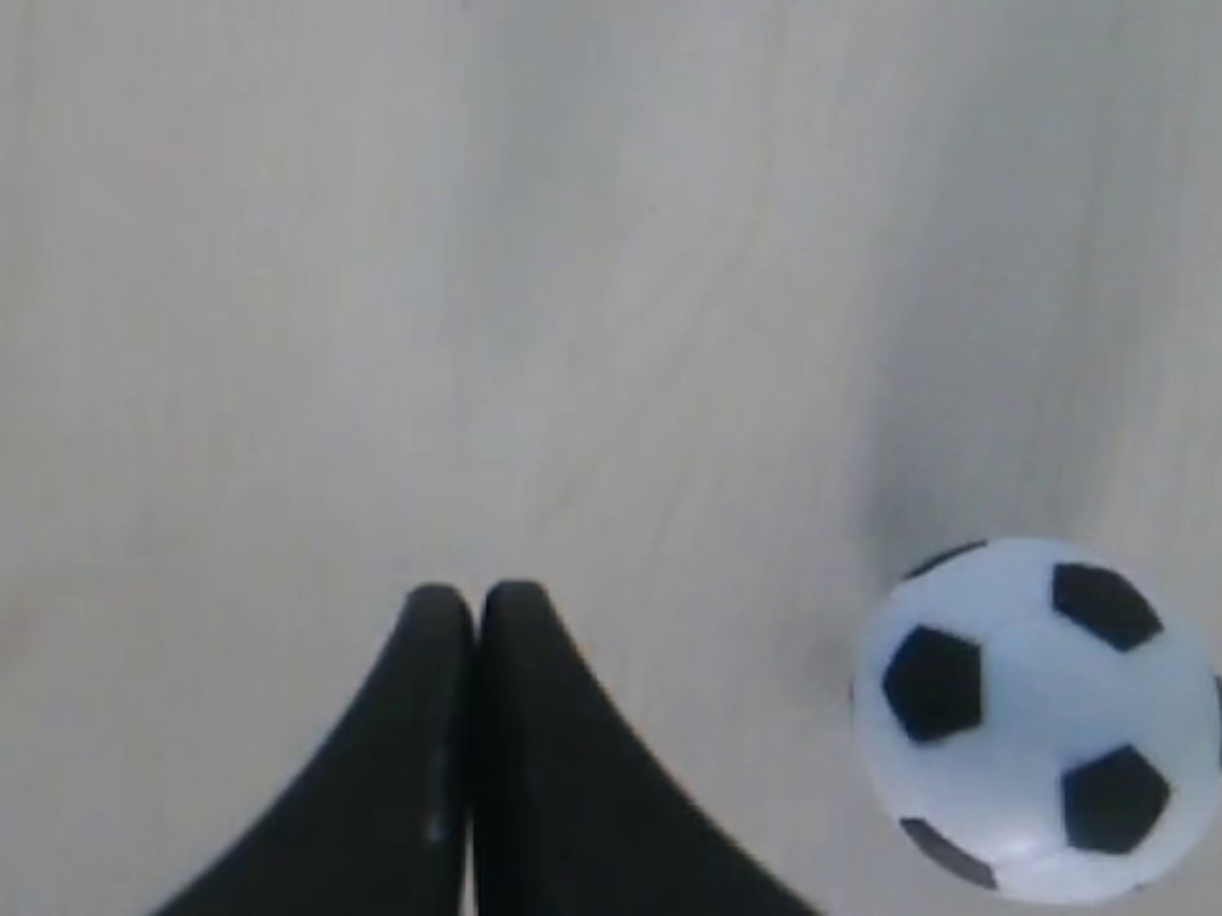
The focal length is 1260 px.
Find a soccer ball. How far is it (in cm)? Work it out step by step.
Pixel: (1040, 719)
Edges: (923, 852), (1151, 597)
Apparent size = √((1151 - 923)² + (852 - 597)²) = 342 px
Physical size ≈ 3.1 cm
Distance = focal length · physical size / apparent size = 1260 · 3.1 / 342 = 11.4 cm
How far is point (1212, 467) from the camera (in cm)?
15.0
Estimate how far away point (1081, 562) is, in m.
0.117
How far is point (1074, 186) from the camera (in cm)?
14.5
